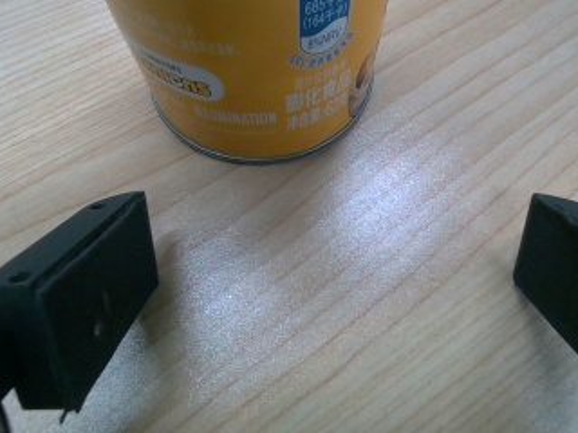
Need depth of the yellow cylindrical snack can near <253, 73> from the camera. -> 81 mm
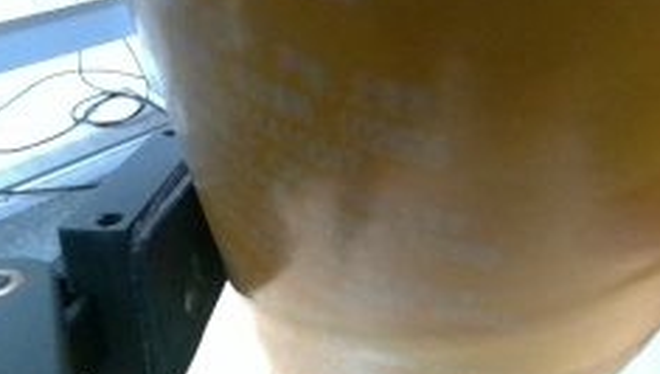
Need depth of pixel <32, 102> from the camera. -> 2151 mm
